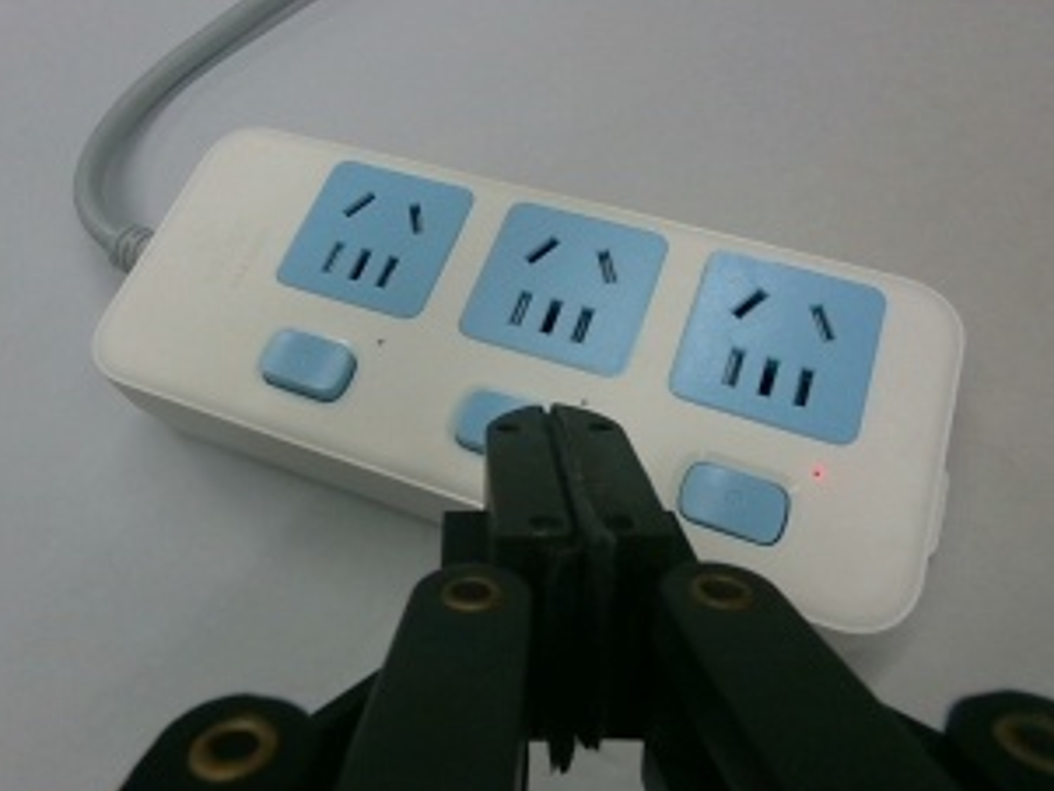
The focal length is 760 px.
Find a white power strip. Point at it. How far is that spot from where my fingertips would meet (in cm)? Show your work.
Where the fingertips would meet: pixel (555, 460), depth ≈ 11.2 cm
White power strip: pixel (369, 299), depth ≈ 15.5 cm
Forward = object depth − fingertip depth = 15.5 − 11.2 = 4.3 cm
Right of the fingertips ≈ -3.4 cm
Down from the fingertips ≈ -3.0 cm
Distance = √(forward² + right² + down²) = √(4.3² + (-3.4)² + (-3.0)²) = 6.2 cm
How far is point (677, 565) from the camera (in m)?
0.077
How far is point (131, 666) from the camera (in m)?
0.159
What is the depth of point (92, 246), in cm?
20.7
